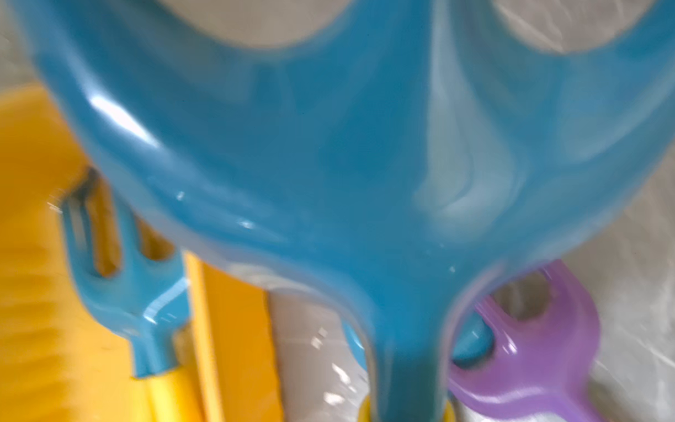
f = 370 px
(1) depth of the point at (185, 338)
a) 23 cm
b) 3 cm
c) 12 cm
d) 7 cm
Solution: a) 23 cm
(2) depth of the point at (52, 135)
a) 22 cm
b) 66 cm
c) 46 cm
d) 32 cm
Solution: a) 22 cm
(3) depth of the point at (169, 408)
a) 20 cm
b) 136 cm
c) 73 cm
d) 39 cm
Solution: a) 20 cm
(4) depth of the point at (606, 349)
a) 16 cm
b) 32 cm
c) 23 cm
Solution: a) 16 cm
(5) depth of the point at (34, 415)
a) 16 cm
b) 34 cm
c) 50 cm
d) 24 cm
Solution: d) 24 cm
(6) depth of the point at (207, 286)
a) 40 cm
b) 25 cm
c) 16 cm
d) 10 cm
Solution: c) 16 cm
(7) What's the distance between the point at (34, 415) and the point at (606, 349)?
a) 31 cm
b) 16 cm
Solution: a) 31 cm
